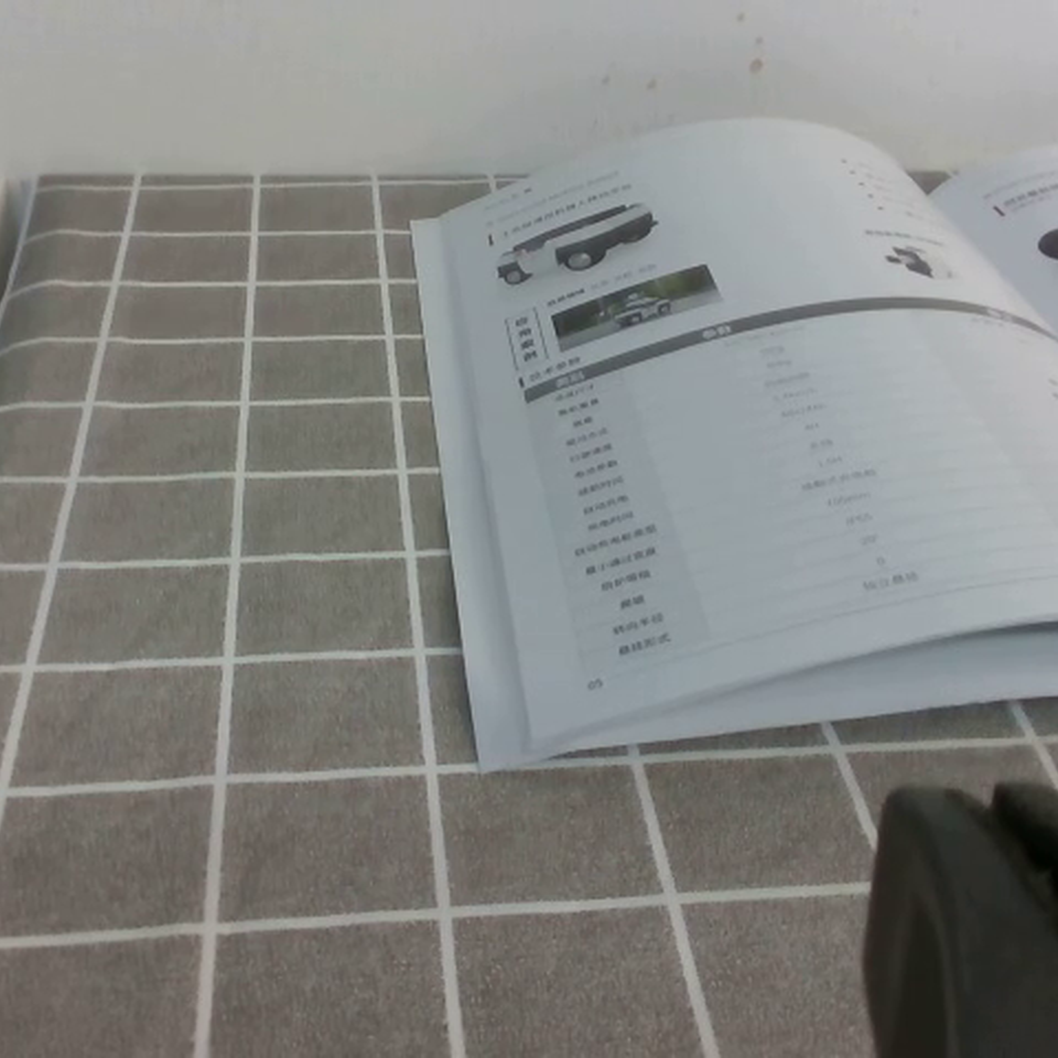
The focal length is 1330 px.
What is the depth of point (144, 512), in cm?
39.6
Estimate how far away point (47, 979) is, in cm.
27.8
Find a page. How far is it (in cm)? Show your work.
Pixel: (787, 441)
Edges: (478, 465), (1056, 343)
Size in the image = √((1056 - 478)² + (465 - 343)²) = 591 px
Actual size ≈ 18.3 cm
Depth = focal length · actual size / size in the image = 1330 · 18.3 / 591 = 41.2 cm
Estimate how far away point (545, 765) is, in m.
0.32
